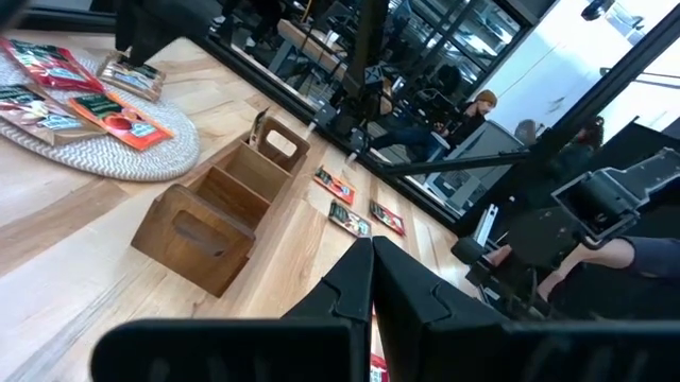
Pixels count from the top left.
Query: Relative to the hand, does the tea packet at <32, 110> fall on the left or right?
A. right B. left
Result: B. left
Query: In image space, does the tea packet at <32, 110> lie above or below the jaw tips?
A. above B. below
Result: A. above
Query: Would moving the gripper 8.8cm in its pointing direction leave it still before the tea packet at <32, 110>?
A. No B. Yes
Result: B. Yes
